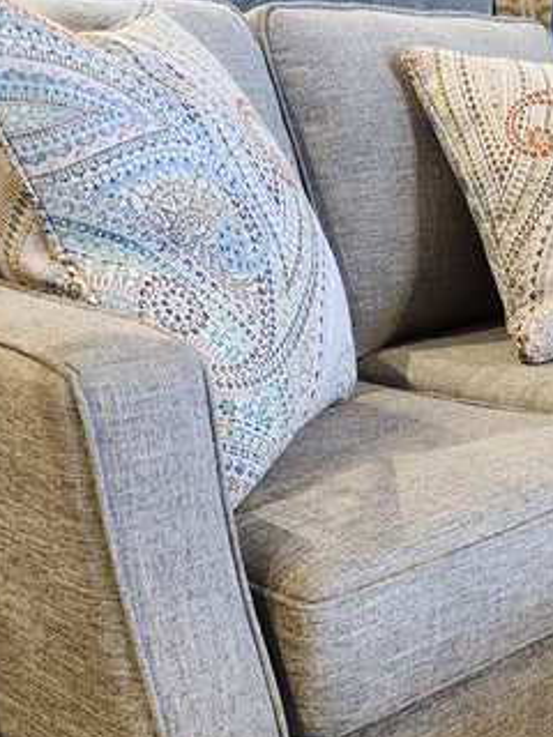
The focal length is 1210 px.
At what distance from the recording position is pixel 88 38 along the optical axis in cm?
114

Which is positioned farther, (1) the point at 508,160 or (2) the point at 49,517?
(1) the point at 508,160

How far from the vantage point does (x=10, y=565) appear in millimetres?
874

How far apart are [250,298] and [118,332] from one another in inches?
11.3

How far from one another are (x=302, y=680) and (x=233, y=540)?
127mm

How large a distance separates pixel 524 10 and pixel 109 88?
2.72 meters

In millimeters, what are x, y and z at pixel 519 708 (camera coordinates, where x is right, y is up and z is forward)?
(229, -321, 1100)

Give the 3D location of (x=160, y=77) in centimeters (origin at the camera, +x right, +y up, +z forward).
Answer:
(-10, 26, 114)

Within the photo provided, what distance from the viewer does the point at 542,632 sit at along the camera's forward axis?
1.09 m

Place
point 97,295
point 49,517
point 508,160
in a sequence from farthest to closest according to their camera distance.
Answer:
1. point 508,160
2. point 97,295
3. point 49,517

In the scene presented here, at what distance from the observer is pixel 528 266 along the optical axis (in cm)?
155

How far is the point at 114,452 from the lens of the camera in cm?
79

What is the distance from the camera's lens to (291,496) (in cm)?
107

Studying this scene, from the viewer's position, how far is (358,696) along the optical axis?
3.01 ft

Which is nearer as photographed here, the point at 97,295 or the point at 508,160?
the point at 97,295

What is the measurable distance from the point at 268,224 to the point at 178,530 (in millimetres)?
425

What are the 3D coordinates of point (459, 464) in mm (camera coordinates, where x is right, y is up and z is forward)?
(176, -92, 1151)

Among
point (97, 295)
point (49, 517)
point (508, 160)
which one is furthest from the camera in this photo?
point (508, 160)

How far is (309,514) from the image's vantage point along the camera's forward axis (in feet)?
3.36

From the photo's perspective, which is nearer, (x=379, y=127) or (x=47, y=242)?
(x=47, y=242)

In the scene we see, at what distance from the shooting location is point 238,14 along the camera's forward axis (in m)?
1.61

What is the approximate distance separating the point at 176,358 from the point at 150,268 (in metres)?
0.22

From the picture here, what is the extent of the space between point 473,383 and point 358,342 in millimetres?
211
